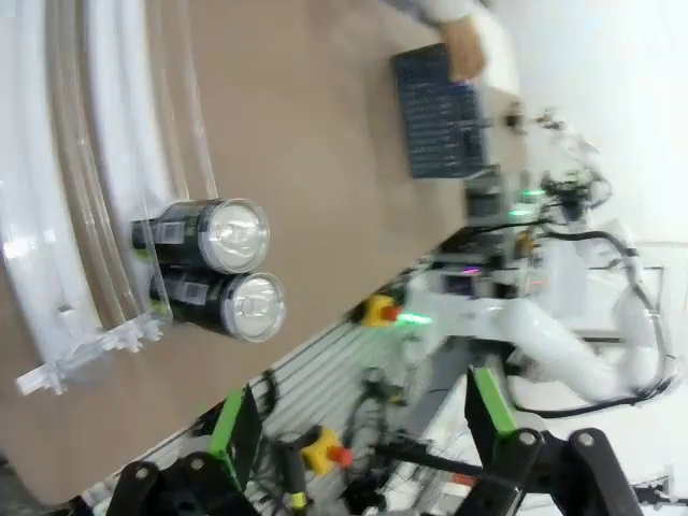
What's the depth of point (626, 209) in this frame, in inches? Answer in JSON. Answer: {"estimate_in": 129.4}
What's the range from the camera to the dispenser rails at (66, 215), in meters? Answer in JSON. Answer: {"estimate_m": 0.276}
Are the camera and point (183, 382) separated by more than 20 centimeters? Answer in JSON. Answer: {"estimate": true}
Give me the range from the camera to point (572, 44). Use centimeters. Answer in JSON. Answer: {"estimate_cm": 308.0}
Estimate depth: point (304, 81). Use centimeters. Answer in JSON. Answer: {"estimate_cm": 53.2}
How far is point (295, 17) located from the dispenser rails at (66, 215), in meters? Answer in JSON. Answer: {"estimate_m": 0.445}
